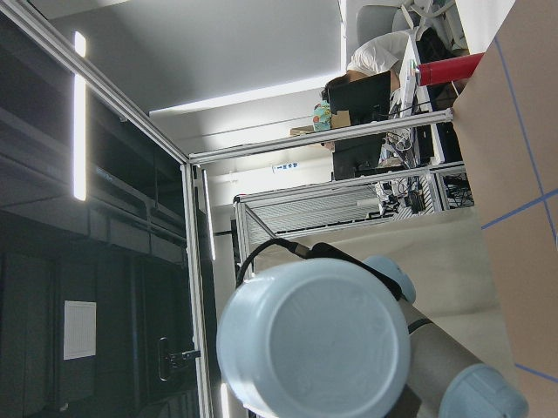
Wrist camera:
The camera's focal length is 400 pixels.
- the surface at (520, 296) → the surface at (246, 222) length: 4.2 ft
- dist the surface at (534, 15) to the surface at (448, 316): 4.2 ft
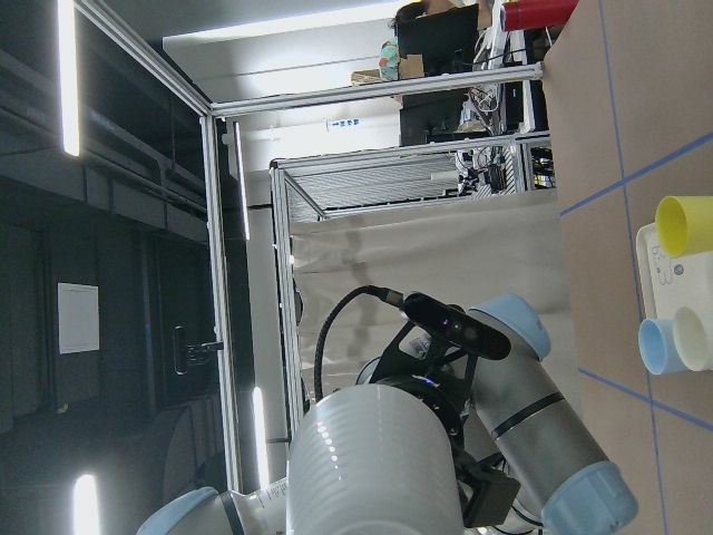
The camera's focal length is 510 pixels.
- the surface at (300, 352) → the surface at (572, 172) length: 3.9 ft
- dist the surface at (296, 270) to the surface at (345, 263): 0.6 ft
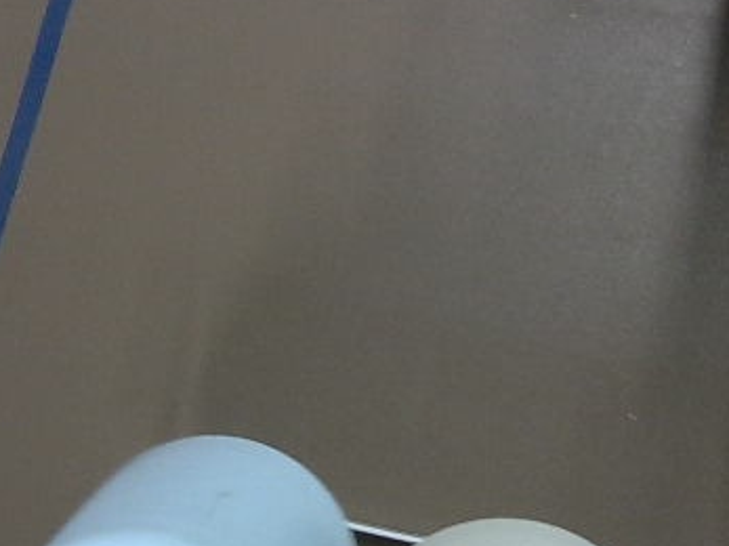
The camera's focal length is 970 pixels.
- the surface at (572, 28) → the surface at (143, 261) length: 0.6 ft
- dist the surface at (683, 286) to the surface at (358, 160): 0.4 ft
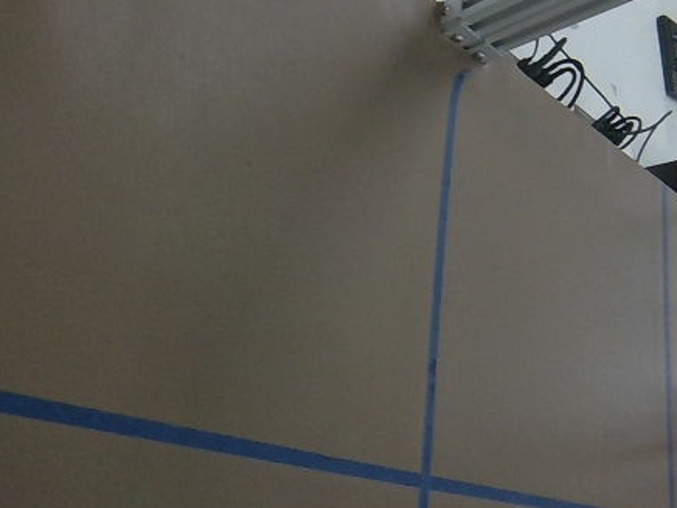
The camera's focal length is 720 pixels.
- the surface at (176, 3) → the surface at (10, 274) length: 0.7 ft
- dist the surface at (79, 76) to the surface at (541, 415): 1.6 ft
